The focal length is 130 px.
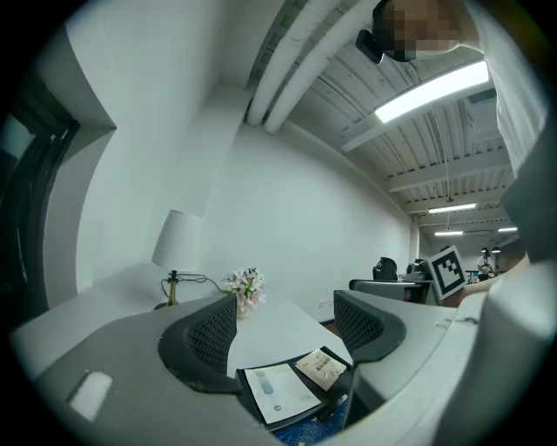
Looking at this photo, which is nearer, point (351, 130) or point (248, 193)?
point (248, 193)

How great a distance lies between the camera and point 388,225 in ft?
8.056

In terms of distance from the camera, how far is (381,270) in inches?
47.96

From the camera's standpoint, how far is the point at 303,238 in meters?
1.463

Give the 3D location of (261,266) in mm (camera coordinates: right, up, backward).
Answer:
(-186, -427, -1241)

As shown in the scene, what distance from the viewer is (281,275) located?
4.355 feet

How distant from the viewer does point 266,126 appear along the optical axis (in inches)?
51.05

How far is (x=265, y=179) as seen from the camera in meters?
1.304

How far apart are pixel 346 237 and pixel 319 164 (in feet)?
3.608

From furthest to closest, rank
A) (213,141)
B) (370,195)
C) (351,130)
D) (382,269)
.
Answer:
(370,195) > (351,130) > (382,269) > (213,141)

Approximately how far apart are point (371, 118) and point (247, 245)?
6.930 ft

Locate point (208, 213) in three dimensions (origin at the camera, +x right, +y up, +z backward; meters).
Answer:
(-0.628, 0.084, -1.058)

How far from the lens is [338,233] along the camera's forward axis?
170.7 centimetres

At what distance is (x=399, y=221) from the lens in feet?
9.206

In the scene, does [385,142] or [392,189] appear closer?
[385,142]

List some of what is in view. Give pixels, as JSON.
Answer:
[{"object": "white packet", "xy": [278, 393]}, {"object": "tan packet", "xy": [320, 367]}]

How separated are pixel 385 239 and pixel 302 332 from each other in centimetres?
290.0

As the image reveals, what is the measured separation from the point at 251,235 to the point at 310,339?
0.961 metres
